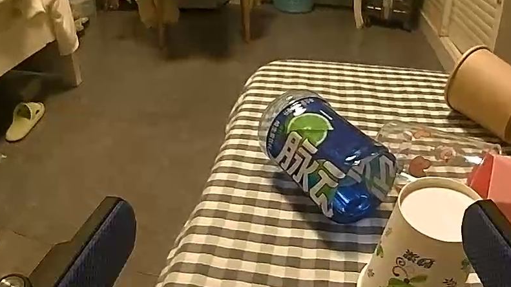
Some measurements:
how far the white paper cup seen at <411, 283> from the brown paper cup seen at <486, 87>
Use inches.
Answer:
10.8 in.
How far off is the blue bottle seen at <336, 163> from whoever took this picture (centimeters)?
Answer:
27.1 cm.
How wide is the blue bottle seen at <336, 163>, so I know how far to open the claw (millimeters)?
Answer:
61 mm.
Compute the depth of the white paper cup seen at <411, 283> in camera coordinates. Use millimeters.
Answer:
194 mm.
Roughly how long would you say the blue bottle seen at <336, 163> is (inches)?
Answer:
4.8 in.
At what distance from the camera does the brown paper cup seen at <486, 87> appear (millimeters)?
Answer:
400 mm.
